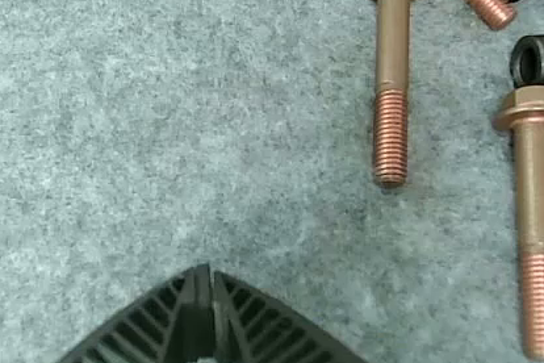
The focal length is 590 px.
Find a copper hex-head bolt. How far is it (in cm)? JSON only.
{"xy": [534, 113], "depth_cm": 16.7}
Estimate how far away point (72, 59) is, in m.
0.182
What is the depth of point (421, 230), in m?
0.168
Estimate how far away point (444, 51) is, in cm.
19.0
